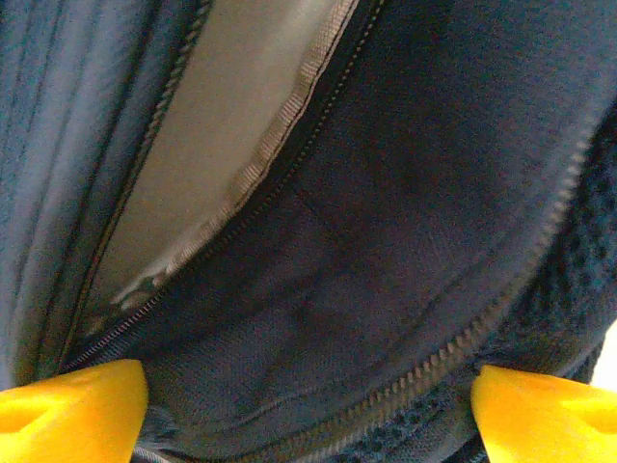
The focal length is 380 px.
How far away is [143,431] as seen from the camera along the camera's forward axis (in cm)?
9.8

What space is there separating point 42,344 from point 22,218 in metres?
0.032

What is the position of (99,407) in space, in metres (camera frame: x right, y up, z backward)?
(-0.041, -0.034, -0.075)

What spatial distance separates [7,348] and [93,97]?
0.199 ft

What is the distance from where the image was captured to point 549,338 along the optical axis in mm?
88

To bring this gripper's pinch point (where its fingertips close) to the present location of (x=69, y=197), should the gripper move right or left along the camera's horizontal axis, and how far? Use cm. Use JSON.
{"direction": "left", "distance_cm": 4.8}

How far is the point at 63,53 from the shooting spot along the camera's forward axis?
67 mm

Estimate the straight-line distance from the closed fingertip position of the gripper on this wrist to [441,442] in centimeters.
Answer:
4.2

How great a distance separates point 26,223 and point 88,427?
0.042 metres

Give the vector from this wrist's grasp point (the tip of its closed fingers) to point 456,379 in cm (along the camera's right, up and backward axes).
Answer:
(3.6, -0.1, -0.1)

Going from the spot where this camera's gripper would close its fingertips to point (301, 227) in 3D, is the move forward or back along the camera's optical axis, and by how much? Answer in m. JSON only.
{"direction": "forward", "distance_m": 0.040}

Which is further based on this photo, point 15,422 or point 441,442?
point 441,442

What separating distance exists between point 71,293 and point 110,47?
5.4cm

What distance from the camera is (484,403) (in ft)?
0.289

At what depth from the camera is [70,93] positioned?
0.069 m

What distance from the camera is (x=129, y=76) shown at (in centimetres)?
6.9

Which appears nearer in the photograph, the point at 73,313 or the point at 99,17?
the point at 99,17

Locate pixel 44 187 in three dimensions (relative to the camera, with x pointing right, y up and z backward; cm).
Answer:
(-5.2, 0.9, -7.4)

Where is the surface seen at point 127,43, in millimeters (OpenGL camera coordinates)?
(-32, 33, -66)

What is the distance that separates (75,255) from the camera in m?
0.082

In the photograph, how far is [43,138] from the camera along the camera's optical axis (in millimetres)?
72

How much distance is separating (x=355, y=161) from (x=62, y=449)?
10.5cm

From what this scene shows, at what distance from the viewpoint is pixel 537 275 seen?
0.091 m

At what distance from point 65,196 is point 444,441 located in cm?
10.9

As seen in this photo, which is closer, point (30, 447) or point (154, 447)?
point (30, 447)
